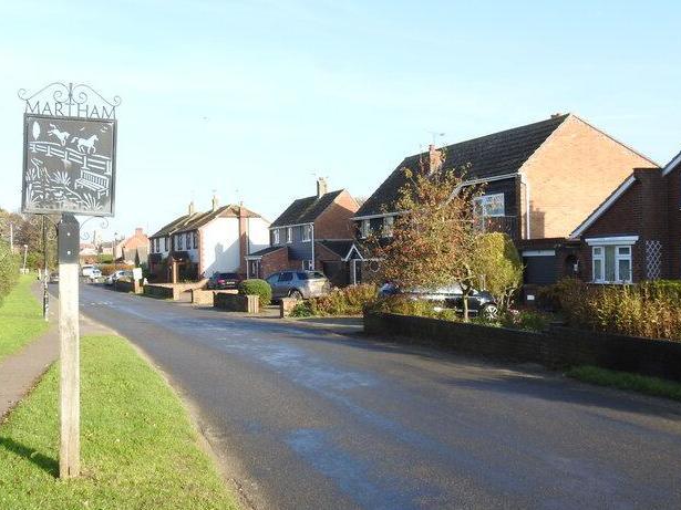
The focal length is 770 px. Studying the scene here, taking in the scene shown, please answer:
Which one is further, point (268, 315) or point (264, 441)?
point (268, 315)

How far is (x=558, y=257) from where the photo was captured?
30.6 meters

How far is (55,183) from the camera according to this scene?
692 cm

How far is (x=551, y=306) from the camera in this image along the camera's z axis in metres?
27.3

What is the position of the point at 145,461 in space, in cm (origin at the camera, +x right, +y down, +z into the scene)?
(-183, 195, 722)

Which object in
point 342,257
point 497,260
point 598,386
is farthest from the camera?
point 342,257

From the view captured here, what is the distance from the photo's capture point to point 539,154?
35.2 meters

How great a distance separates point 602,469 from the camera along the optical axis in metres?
7.23

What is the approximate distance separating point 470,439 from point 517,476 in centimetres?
154

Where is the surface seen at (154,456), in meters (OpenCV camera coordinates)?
(-1.80, 1.95, 7.45)

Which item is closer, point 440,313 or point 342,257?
point 440,313

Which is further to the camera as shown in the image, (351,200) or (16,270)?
(351,200)

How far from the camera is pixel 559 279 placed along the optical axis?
29523 mm

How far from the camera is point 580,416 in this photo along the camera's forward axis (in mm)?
9811

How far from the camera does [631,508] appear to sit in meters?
6.07

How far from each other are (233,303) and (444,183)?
64.4ft

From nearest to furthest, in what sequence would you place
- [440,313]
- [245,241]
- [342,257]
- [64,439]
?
[64,439], [440,313], [342,257], [245,241]

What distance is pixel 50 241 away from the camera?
52526mm

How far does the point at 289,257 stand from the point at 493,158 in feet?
83.9

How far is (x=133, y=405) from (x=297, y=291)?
28.6 m

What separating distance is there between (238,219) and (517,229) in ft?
137

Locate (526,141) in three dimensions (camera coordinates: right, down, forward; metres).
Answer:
(9.00, -5.52, 37.13)

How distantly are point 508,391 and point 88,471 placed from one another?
7074 mm
